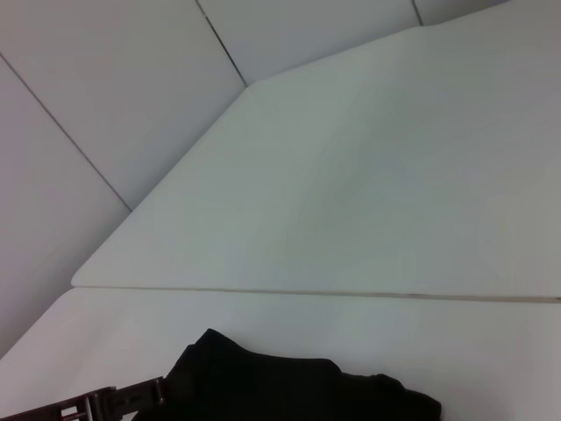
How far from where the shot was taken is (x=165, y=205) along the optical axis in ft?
2.91

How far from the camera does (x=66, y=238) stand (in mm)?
891

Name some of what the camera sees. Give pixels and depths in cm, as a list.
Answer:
- shirt (289, 389): 40.8 cm

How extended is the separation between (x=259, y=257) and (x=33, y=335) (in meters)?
0.38

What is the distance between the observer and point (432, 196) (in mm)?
527

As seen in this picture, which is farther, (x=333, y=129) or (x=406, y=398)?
(x=333, y=129)

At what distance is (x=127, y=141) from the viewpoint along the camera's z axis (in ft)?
3.20

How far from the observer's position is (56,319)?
760 mm

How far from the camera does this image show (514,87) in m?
0.60

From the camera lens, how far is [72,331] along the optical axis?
2.308ft

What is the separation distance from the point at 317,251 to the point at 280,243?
65mm

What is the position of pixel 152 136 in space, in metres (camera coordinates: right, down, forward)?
(-0.253, -0.145, 1.017)

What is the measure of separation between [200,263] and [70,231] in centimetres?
34.3

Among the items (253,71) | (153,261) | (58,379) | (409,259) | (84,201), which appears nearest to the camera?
(409,259)

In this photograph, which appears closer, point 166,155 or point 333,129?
point 333,129

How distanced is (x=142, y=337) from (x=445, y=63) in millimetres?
535

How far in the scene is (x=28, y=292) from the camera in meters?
0.84

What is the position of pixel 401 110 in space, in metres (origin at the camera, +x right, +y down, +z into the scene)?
(0.153, -0.135, 0.705)
